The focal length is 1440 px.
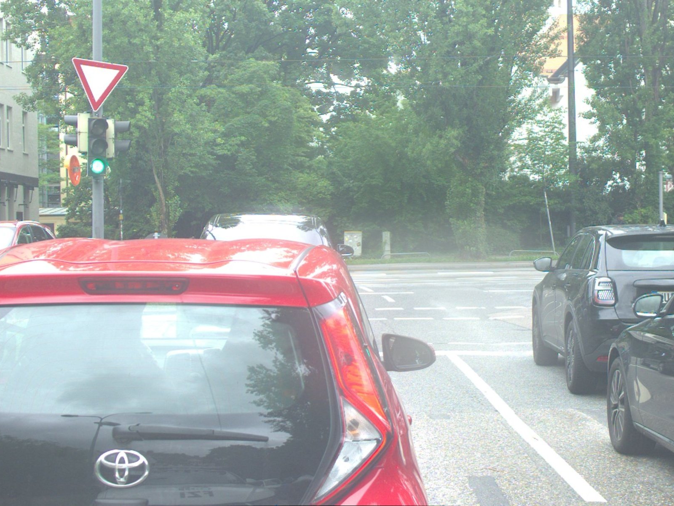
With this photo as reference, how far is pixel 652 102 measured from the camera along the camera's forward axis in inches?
2297

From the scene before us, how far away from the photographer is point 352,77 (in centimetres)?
7623

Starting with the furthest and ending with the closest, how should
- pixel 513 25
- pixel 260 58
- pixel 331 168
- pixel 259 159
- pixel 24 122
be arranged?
pixel 24 122
pixel 260 58
pixel 331 168
pixel 259 159
pixel 513 25

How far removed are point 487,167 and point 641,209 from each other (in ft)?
33.4

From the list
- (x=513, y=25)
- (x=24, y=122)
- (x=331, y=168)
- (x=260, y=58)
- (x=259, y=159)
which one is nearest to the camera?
(x=513, y=25)

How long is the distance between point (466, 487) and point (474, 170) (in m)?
44.8

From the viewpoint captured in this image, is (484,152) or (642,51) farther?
(642,51)

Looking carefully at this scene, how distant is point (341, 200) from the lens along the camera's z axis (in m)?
60.1

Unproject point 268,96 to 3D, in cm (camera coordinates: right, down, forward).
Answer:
(-285, -646, 5994)

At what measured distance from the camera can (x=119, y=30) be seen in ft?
163

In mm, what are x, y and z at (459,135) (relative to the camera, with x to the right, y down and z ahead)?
(4341, -4141, 51272)

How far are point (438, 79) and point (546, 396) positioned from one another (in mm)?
37766

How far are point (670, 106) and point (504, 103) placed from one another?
9.24m

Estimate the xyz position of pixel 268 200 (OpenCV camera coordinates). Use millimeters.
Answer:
(-2785, -2141, 58954)

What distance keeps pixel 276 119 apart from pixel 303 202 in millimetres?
3558

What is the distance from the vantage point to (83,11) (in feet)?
170

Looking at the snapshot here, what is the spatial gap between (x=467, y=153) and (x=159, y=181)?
1341cm

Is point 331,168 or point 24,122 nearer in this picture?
point 331,168

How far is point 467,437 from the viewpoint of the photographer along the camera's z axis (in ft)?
33.9

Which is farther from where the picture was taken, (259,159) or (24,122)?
(24,122)

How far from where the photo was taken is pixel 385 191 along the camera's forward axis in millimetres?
59664

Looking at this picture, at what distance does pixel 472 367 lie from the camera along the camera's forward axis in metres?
15.2

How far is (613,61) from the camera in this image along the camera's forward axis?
5942 cm
